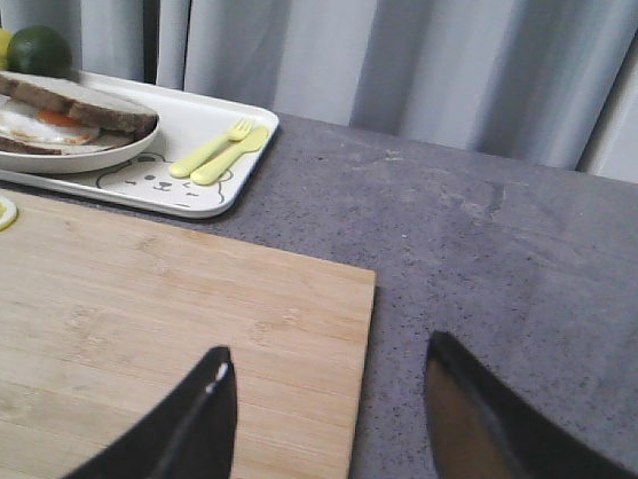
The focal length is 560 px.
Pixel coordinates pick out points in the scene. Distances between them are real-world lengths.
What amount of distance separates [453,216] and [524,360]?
201 mm

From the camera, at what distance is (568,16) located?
68.1cm

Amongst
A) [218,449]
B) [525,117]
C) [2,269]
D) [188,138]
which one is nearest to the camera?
[218,449]

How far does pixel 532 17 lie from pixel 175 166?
0.460m

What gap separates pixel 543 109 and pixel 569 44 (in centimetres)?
8.4

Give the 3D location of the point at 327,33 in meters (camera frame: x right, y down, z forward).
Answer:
(0.010, -0.259, 0.707)

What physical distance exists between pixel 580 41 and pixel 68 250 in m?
0.621

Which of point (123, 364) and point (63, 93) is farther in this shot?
point (63, 93)

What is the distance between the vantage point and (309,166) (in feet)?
2.036

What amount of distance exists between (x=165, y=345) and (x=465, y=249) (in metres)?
0.295

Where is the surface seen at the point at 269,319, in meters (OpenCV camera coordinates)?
(-0.033, 0.053, 0.376)

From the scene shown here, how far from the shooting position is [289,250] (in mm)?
476

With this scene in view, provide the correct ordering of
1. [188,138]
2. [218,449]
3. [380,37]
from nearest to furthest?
[218,449]
[188,138]
[380,37]

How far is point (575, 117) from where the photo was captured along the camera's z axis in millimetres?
719

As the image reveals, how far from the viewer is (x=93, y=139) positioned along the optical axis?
0.522 meters

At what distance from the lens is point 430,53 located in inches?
27.94

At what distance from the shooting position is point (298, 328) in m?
0.373

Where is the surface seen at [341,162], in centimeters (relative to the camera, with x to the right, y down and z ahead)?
(2.6, -8.8, 64.2)

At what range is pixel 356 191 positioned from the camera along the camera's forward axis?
1.929 feet

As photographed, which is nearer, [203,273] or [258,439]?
[258,439]

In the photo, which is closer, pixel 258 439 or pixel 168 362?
pixel 258 439

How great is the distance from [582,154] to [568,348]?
42.3 cm

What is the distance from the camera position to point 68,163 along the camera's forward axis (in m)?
0.485
